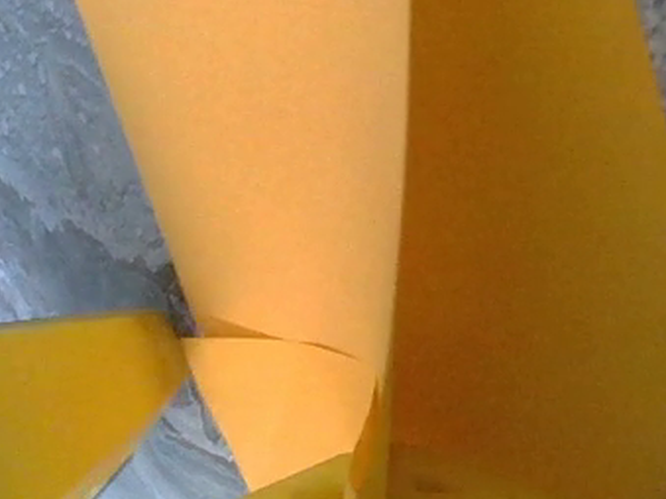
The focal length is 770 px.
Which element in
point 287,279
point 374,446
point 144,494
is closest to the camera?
point 374,446

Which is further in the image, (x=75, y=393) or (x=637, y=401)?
(x=75, y=393)

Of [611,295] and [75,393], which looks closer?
[611,295]

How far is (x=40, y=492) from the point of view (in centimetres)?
11.2

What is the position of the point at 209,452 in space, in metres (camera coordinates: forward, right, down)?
(0.165, -0.026, 0.042)

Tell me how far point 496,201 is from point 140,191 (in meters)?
0.087

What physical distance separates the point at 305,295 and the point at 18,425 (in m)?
0.045

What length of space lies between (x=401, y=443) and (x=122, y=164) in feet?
0.264

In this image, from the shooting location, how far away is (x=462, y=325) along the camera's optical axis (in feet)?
0.278

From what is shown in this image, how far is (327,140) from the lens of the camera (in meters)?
0.094

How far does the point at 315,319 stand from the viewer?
4.31 inches

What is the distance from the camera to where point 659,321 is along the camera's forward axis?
2.65 inches

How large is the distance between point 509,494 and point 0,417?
73 mm

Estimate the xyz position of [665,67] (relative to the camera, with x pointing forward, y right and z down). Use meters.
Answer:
(0.059, 0.027, -0.015)

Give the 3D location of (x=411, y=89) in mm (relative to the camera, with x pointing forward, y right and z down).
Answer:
(79, 8, -17)

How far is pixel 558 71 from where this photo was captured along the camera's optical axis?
0.066m

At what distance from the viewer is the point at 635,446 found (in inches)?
2.89

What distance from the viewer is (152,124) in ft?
0.422

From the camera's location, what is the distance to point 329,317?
0.350 ft

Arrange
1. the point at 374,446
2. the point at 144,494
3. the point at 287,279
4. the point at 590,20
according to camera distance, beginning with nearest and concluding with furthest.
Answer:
1. the point at 590,20
2. the point at 374,446
3. the point at 287,279
4. the point at 144,494

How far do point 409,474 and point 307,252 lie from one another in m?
0.034
